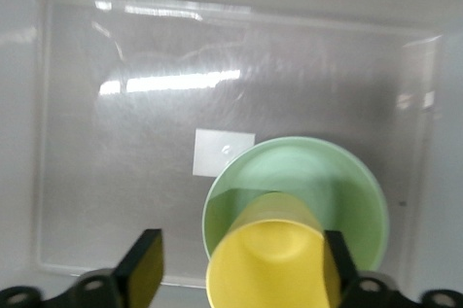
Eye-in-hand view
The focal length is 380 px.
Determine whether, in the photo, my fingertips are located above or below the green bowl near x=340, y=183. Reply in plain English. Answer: The fingertips appear below the green bowl near x=340, y=183 in the photo.
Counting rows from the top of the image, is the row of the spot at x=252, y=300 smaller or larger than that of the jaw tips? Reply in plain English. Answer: The row number is larger for the spot at x=252, y=300.
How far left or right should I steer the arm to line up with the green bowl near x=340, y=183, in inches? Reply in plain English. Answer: Measured left/right from the fingertips, the green bowl near x=340, y=183 sits 2.6 in right.
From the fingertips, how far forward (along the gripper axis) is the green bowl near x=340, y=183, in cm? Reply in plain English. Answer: Measured along the approach axis, the fingertips are short of the green bowl near x=340, y=183 by 12.3 cm.
